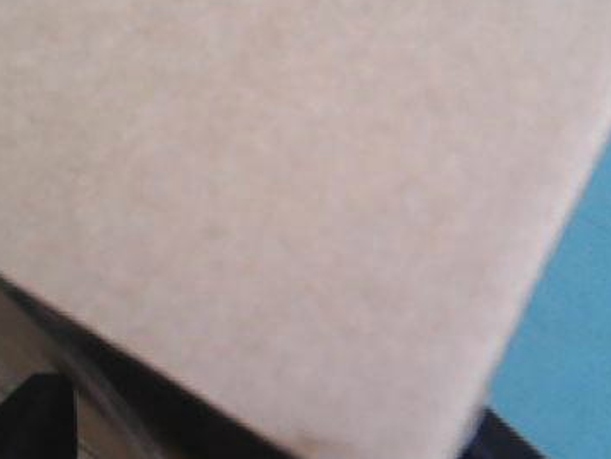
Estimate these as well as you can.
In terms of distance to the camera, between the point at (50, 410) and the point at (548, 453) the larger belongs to the point at (548, 453).
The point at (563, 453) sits 263 mm from the camera.
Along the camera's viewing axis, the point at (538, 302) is 277 mm out.
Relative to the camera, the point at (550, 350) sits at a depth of 272 mm.
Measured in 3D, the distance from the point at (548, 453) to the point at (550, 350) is 31 mm.
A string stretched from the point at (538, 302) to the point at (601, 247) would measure 28 mm.
